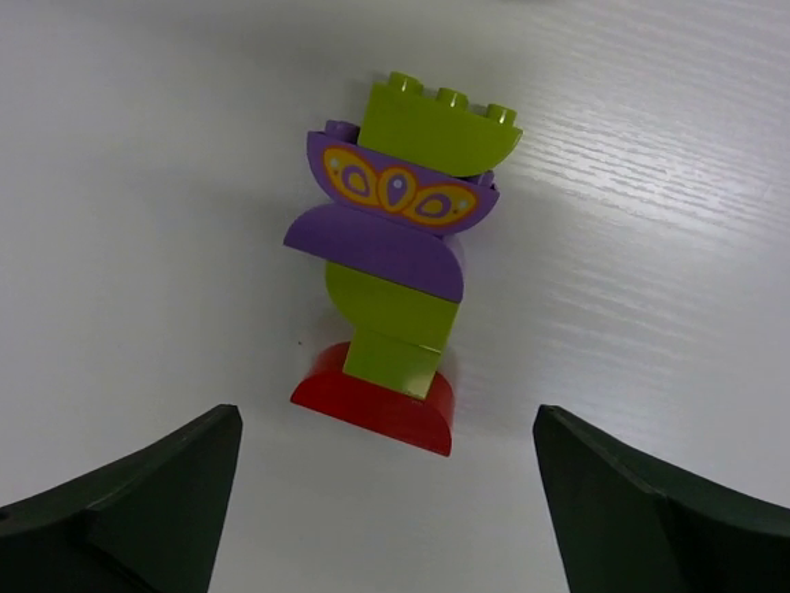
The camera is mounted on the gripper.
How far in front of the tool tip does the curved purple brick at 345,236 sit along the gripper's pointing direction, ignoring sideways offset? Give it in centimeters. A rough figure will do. 6 centimetres
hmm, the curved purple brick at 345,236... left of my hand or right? left
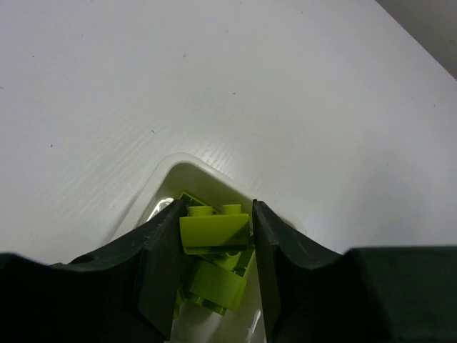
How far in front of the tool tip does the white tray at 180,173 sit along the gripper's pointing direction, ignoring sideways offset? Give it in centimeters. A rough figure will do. 2 centimetres
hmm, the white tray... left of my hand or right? left
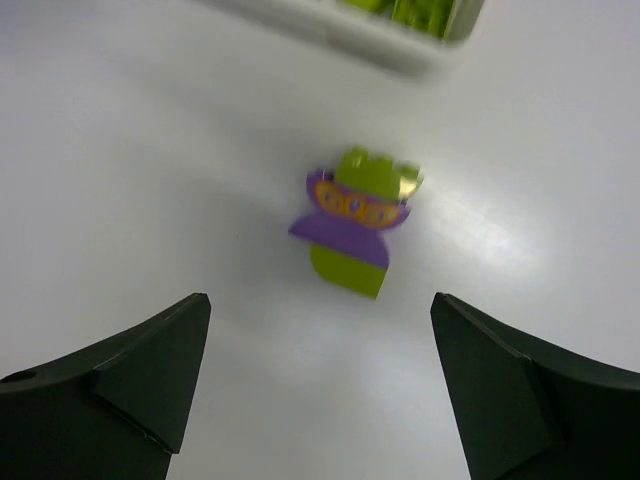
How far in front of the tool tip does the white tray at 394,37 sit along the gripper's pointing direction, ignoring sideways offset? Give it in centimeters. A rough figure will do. 11 centimetres
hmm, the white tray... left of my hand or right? right
